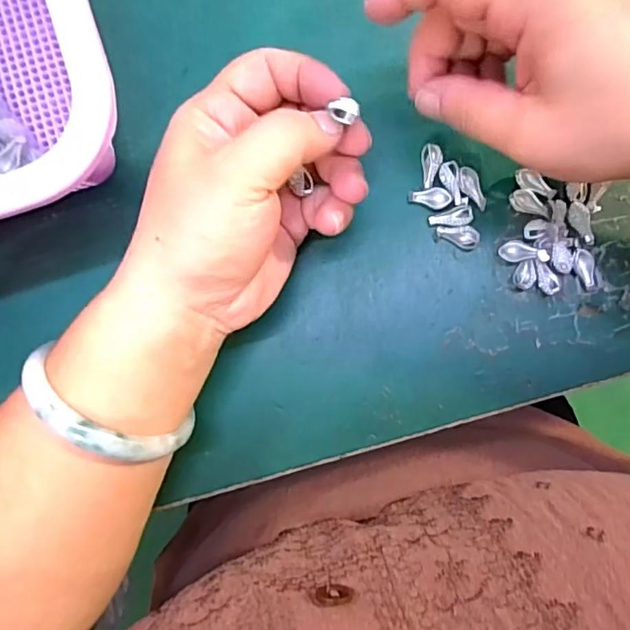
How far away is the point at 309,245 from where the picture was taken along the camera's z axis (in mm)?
270

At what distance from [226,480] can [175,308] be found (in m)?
0.101

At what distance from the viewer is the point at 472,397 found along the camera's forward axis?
0.260 m

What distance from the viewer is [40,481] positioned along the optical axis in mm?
210

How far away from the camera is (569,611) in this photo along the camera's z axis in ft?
0.526

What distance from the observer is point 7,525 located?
0.210m

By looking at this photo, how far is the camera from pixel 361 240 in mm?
269

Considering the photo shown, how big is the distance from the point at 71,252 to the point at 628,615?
0.907ft

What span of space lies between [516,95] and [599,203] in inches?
3.71

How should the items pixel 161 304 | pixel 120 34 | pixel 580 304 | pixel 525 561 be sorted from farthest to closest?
pixel 120 34
pixel 580 304
pixel 161 304
pixel 525 561

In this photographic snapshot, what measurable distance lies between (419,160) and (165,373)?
0.156 meters

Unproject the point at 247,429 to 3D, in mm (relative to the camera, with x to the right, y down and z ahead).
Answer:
(-31, 56, 268)

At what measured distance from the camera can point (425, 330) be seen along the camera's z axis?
0.263 metres

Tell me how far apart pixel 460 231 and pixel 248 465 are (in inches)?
6.00

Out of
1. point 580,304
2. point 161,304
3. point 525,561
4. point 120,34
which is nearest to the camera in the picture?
point 525,561

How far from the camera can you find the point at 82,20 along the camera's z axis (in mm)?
201

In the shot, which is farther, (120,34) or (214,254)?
(120,34)

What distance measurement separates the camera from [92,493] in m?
0.218

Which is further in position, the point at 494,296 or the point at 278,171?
the point at 494,296

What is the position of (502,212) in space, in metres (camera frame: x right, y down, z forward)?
(0.094, -0.051, 0.262)

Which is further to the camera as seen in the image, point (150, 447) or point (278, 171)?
point (150, 447)

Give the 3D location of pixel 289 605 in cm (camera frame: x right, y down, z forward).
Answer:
(-0.8, 9.7, 18.3)

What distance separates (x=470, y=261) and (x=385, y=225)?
46 millimetres
